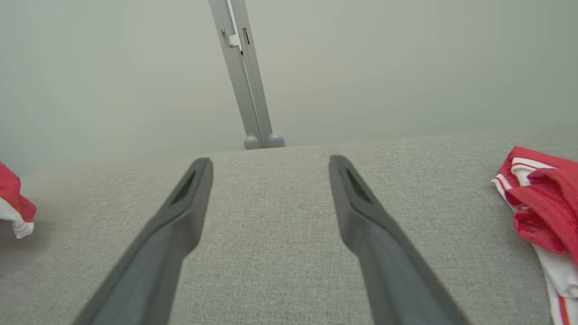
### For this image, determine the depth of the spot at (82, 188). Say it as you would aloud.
Forty-two centimetres.

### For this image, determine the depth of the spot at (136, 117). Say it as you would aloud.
Seventy-nine centimetres.

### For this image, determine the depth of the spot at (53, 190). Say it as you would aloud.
Forty-four centimetres.

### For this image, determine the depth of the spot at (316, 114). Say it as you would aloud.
Seventy-one centimetres.

